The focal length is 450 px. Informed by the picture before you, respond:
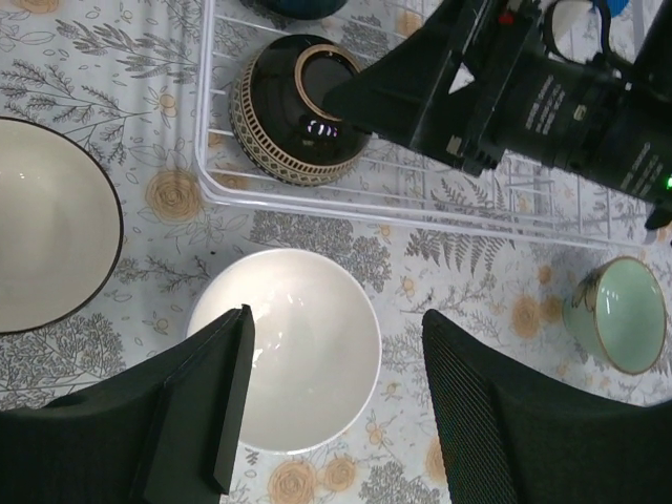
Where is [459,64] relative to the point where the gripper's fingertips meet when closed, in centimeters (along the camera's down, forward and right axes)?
(-12.0, 9.0, 6.6)

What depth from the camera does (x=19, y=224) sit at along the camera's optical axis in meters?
0.288

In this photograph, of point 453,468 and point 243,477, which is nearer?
point 453,468

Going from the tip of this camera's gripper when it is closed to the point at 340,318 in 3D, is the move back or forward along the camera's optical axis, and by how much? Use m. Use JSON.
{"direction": "forward", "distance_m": 0.153}

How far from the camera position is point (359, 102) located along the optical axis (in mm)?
272

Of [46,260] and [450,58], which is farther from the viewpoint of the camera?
[46,260]

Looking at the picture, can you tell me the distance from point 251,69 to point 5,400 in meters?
0.262

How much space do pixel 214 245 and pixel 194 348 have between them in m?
0.246

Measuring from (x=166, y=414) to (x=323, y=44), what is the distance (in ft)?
0.921

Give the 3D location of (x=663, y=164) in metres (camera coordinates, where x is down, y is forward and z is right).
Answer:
(-0.044, 0.225, 0.166)

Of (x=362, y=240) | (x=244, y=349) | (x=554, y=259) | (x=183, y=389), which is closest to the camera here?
(x=183, y=389)

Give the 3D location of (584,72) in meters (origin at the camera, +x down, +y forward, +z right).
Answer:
(-0.095, 0.237, 0.132)

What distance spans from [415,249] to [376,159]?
0.091 meters

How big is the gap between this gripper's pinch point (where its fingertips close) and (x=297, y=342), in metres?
0.184

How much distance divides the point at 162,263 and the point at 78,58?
6.03 inches

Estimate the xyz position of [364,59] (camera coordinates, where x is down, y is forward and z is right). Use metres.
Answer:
(-0.179, 0.419, 0.027)

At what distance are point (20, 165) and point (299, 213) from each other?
0.192m

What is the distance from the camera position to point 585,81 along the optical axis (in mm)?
235

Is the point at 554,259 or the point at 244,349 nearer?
the point at 244,349

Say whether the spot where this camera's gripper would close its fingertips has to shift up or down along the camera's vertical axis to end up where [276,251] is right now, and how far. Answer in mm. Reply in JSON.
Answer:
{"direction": "up", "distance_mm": 21}

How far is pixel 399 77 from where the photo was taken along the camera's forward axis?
0.846 feet

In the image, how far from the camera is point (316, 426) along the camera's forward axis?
275mm

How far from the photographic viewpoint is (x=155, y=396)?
7.6 centimetres

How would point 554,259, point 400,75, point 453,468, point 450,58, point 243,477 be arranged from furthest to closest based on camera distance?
point 554,259 → point 243,477 → point 400,75 → point 450,58 → point 453,468

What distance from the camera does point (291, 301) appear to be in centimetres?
31.0

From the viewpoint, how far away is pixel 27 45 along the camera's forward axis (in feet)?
0.990

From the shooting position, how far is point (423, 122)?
9.55 inches
